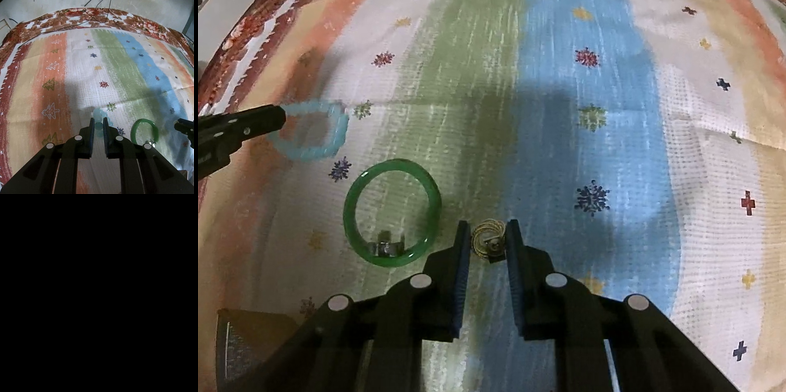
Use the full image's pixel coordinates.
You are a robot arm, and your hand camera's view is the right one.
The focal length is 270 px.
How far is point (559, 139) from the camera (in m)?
0.181
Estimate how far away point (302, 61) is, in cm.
26.8
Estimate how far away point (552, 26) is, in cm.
22.4
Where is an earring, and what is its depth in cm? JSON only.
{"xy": [487, 237], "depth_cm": 12.3}
